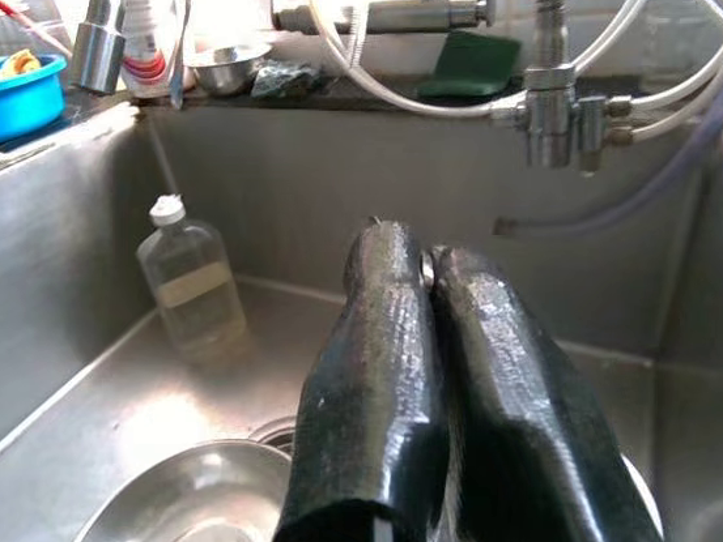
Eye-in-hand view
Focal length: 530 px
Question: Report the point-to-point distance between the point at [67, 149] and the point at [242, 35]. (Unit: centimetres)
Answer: 19.0

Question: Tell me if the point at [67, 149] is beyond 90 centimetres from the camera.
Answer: Nope.

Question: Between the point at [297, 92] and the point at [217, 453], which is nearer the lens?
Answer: point at [217, 453]

